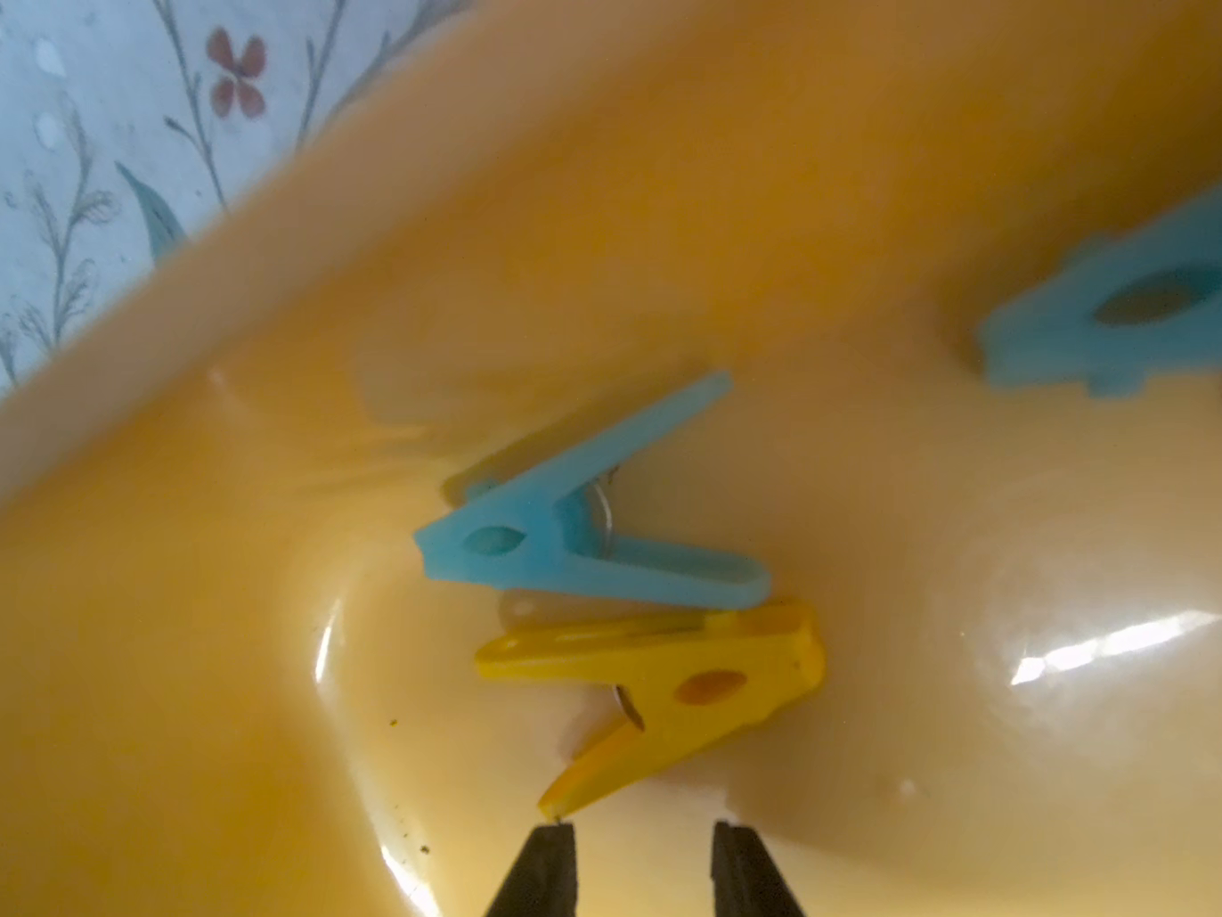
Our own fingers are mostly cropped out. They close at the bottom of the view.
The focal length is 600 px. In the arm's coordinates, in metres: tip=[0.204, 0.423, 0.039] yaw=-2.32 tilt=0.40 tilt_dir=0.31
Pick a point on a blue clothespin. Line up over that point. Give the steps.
Blue clothespin: pixel (579, 547)
Where the gripper would land: (674, 798)
Error right in the picture ≈ -0.012 m
Error up in the picture ≈ 0.047 m
Picture right, in the arm's axes = (cos(yaw), sin(yaw)) = (cos(-2.32), sin(-2.32)) = (-0.681, -0.732)
Picture up, in the arm's axes = (-sin(yaw), cos(yaw)) = (0.732, -0.681)
Move = error right · picture right + error up · picture up = -0.012 · (-0.681, -0.732) + 0.047 · (0.732, -0.681) = (0.043, -0.023) m
Goal = tip + move = (0.204, 0.423) + (0.043, -0.023) = (0.247, 0.400) m
Distance to move = √(0.043² + (-0.023)²) = 0.049 m
Lined up before moving (within 0.02 m)? 0.049 ≥ 0.02, so no
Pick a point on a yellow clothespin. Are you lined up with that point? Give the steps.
Yellow clothespin: pixel (663, 693)
Where the gripper would land: (674, 798)
Error right in the picture ≈ -0.001 m
Error up in the picture ≈ 0.023 m
Picture right, in the arm's axes = (cos(yaw), sin(yaw)) = (cos(-2.32), sin(-2.32)) = (-0.681, -0.732)
Picture up, in the arm's axes = (-sin(yaw), cos(yaw)) = (0.732, -0.681)
Move = error right · picture right + error up · picture up = -0.001 · (-0.681, -0.732) + 0.023 · (0.732, -0.681) = (0.018, -0.015) m
Goal = tip + move = (0.204, 0.423) + (0.018, -0.015) = (0.222, 0.408) m
Distance to move = √(0.018² + (-0.015)²) = 0.023 m
Lined up (within 0.02 m)? 0.023 ≥ 0.02, so no
